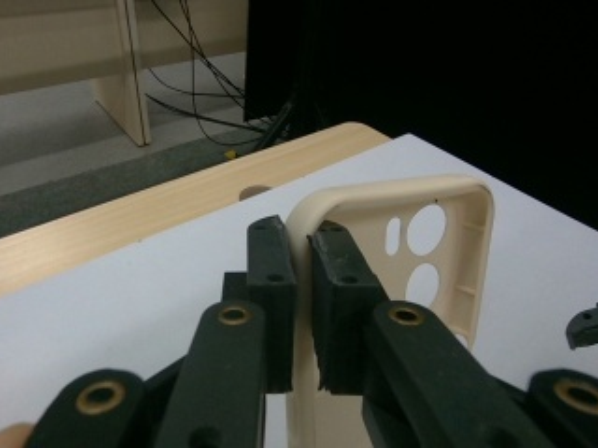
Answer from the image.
### Check whether the distance from the camera to the point at (x=161, y=96) exceeds 100 in. Answer yes or no.
no

### what depth is the point at (x=154, y=208) at
I need it in inches.
around 17.0 in

### Depth estimate for the point at (x=122, y=301), please. I need it in inches.
around 12.3 in

### Which one is deeper in the image, the point at (x=342, y=152) or the point at (x=441, y=368)?
the point at (x=342, y=152)

